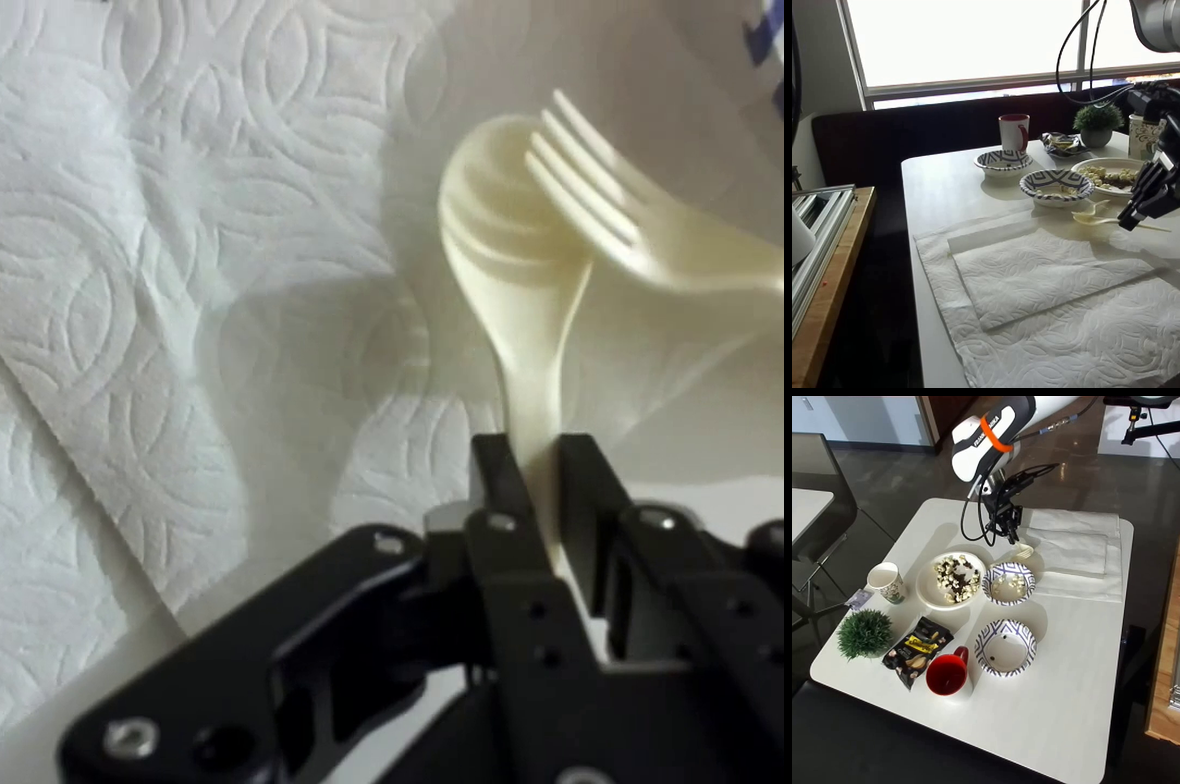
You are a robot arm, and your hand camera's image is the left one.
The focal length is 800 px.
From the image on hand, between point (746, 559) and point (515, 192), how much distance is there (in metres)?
0.092

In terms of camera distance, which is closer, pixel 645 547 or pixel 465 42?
pixel 645 547

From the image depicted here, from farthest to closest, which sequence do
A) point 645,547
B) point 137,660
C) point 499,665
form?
point 137,660 > point 645,547 > point 499,665

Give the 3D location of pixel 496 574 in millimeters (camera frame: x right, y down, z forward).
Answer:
(14, 25, 108)

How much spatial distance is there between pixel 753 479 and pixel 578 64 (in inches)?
4.49

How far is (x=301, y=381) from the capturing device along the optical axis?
0.200 meters

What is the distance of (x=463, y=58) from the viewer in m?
0.208

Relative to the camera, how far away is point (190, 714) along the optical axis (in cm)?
8.7

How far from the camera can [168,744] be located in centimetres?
8.3

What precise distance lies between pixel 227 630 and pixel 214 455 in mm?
100

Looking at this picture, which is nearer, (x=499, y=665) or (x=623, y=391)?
(x=499, y=665)

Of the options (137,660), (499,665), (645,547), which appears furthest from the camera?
(137,660)

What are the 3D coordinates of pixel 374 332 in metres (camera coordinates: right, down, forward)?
(-0.004, -0.015, 0.200)

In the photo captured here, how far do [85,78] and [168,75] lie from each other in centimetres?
2.2

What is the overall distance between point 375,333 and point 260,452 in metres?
0.041

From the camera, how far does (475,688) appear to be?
95 millimetres

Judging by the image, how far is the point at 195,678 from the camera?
9.3 cm

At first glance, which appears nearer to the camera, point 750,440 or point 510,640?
point 510,640

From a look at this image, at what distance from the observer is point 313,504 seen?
19.6 centimetres

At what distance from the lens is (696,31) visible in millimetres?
207

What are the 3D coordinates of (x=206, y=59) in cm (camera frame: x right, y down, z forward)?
(-4.8, -8.7, 20.9)

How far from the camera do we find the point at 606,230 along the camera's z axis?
0.571 ft

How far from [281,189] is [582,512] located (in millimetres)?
113
